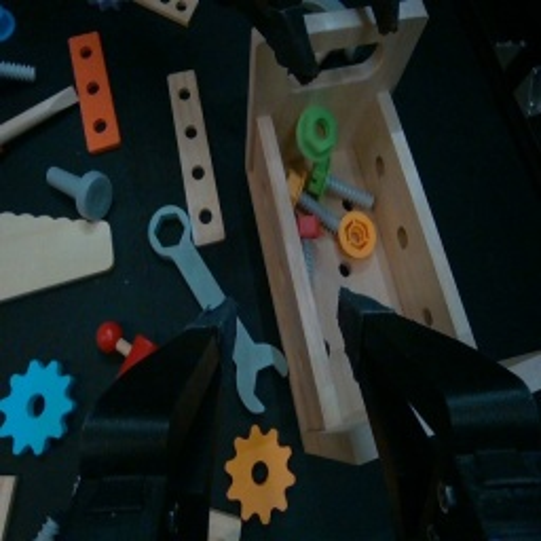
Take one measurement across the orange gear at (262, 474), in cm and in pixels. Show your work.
Real size ≈ 5.0 cm
Edge pixels: (227, 474), (292, 474)
Apparent size = 292 − 227 = 65 px
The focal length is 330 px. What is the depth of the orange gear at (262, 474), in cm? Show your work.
Depth = focal length × real size ÷ apparent size = 330 × 5.0 ÷ 65 = 25.4 cm
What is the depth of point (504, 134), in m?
0.367
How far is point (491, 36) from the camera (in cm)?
38.2
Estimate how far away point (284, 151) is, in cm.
30.4
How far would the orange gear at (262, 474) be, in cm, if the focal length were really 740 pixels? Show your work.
Depth = focal length × real size ÷ apparent size = 740 × 5.0 ÷ 65 = 56.9 cm
